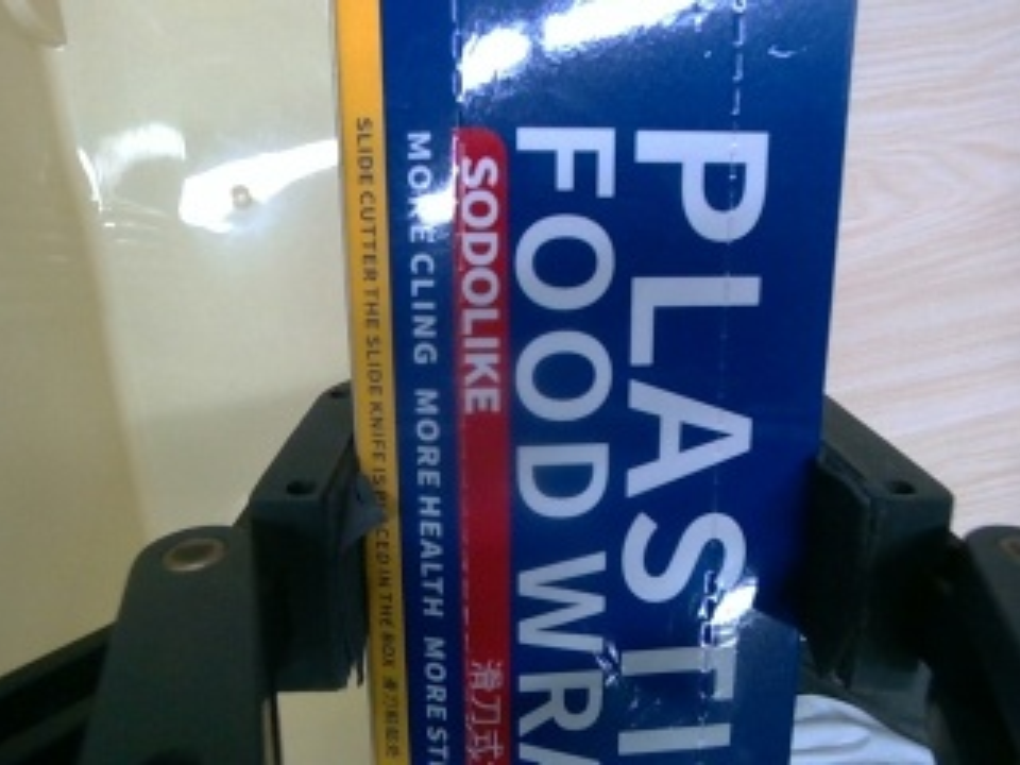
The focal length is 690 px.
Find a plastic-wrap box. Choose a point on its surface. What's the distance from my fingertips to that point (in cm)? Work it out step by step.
Where the fingertips would meet: pixel (556, 428), depth ≈ 11.4 cm
Plastic-wrap box: pixel (594, 141), depth ≈ 7.4 cm
Ahead = object depth − fingertip depth = 7.4 − 11.4 = -4.0 cm
Right of the fingertips ≈ 0.1 cm
Down from the fingertips ≈ -3.3 cm
Distance = √(ahead² + right² + down²) = √((-4.0)² + 0.1² + (-3.3)²) = 5.2 cm
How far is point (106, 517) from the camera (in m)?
0.290
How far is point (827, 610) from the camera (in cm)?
8.1
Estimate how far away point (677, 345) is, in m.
0.079
